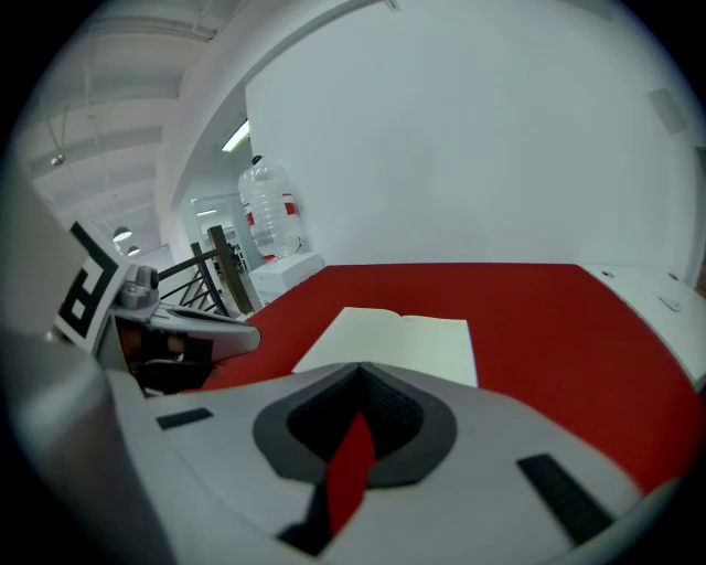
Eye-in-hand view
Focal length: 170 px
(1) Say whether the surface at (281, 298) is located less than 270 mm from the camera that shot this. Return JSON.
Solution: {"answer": false}
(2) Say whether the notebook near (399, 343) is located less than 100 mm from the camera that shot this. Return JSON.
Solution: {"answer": false}
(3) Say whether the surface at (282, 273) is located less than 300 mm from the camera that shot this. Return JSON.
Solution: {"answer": false}
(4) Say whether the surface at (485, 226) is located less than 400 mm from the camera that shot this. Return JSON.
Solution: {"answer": false}
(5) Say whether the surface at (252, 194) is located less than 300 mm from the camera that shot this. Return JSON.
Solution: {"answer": false}
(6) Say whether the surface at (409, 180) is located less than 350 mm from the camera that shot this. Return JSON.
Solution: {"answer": false}
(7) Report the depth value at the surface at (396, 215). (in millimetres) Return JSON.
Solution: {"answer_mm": 642}
